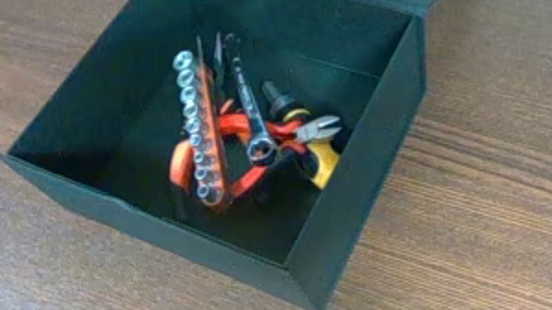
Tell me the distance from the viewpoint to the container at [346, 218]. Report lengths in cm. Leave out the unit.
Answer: 35.8
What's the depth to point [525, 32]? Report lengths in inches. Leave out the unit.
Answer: 17.2
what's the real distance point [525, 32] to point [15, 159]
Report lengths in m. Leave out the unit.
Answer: 0.361
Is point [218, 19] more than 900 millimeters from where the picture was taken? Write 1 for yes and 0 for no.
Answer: 0
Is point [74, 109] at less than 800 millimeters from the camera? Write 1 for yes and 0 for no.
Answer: 1
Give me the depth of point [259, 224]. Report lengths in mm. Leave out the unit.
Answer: 405
